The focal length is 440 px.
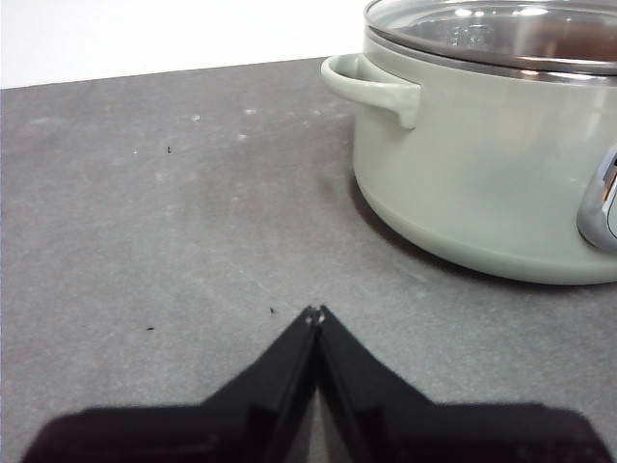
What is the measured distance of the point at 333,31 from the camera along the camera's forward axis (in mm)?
712

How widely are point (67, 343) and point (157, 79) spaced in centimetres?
49.4

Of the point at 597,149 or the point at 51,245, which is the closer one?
the point at 597,149

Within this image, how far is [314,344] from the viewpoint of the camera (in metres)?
0.111

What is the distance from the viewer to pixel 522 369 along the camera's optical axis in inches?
9.13

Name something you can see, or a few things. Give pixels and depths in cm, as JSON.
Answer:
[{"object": "pot", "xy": [482, 164], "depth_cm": 22.7}]

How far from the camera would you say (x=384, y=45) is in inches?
9.91

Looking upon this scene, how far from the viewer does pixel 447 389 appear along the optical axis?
8.83 inches

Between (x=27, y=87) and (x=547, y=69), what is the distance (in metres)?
0.696

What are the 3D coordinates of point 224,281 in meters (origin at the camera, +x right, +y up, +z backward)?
(-0.061, -0.033, -0.294)

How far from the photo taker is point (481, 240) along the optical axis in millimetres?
250

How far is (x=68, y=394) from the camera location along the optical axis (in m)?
0.229

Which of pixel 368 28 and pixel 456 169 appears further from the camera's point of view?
pixel 368 28

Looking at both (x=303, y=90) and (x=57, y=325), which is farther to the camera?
(x=303, y=90)

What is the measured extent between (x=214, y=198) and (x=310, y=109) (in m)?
0.213

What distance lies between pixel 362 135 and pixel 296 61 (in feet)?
1.497

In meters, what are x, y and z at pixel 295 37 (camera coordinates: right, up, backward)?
(-0.032, 0.312, -0.703)

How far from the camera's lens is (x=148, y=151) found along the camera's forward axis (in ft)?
1.488
